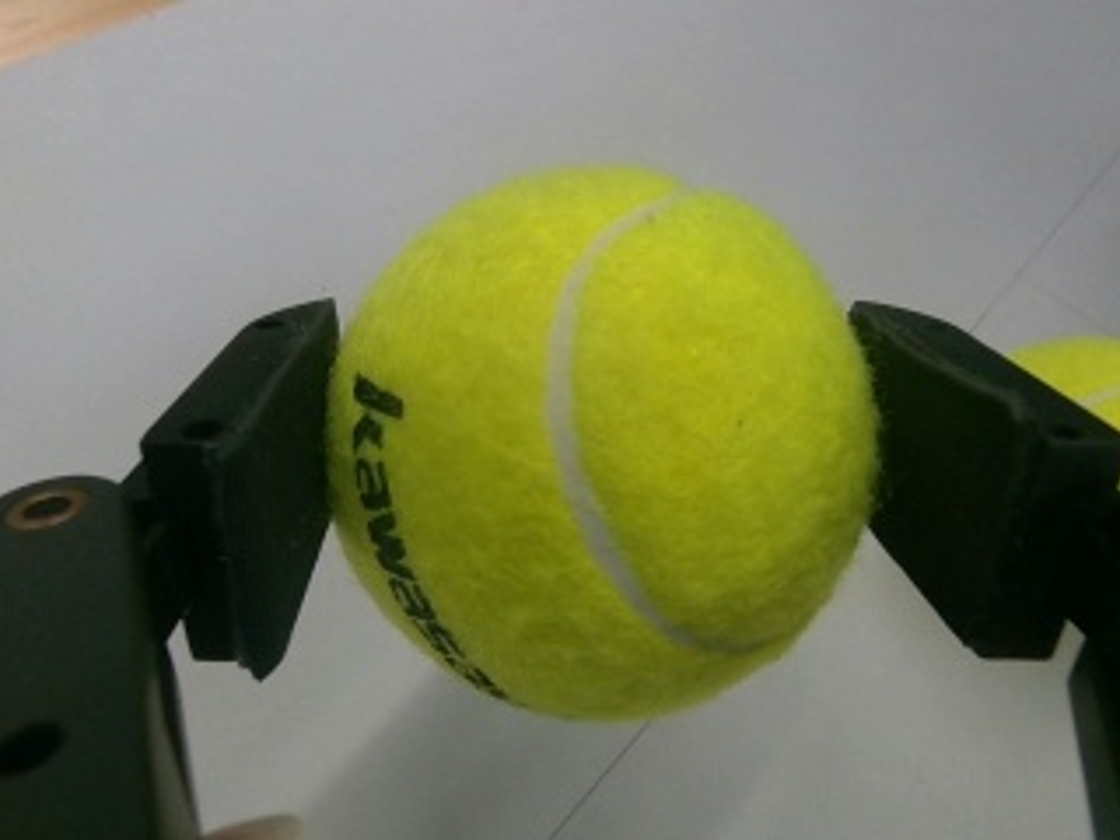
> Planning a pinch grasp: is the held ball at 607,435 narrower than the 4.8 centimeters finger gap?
nope
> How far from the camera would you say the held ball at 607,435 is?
7.5 centimeters
